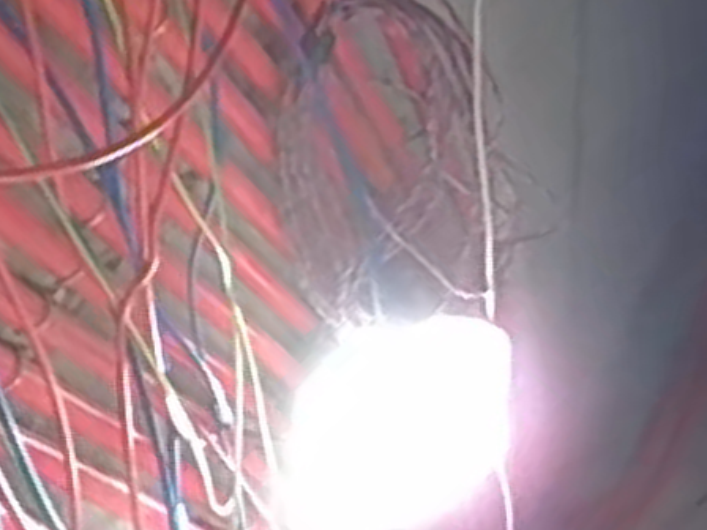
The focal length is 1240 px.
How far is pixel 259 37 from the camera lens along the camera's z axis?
768 millimetres

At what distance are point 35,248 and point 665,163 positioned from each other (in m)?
1.68

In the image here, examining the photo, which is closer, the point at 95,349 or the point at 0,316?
the point at 0,316

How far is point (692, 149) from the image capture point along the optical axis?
84.55 inches

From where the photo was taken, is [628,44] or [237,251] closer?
[237,251]

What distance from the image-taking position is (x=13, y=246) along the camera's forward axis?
0.62m

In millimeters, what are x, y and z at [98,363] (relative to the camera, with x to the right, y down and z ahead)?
(-137, 53, 679)

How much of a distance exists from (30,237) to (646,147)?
1642 millimetres

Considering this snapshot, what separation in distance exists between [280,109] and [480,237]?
0.18 m

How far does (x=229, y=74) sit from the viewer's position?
0.76 metres

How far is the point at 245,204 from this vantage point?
815 mm

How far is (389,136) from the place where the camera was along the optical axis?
1.00m

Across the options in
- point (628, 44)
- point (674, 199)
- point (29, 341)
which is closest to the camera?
point (29, 341)

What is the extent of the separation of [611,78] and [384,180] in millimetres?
1109

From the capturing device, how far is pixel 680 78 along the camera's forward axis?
201.8cm

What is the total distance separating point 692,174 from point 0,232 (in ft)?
5.71

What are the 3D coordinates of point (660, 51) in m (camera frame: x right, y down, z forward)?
(0.497, -0.347, 1.974)

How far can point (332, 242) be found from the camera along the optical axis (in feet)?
2.81

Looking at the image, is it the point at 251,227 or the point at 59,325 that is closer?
the point at 59,325

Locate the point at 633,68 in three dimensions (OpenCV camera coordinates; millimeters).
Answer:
(459, -322, 1998)

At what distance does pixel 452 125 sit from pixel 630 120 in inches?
52.27

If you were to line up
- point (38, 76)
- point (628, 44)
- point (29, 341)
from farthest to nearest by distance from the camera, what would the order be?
point (628, 44), point (29, 341), point (38, 76)

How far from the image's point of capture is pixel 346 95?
916 millimetres
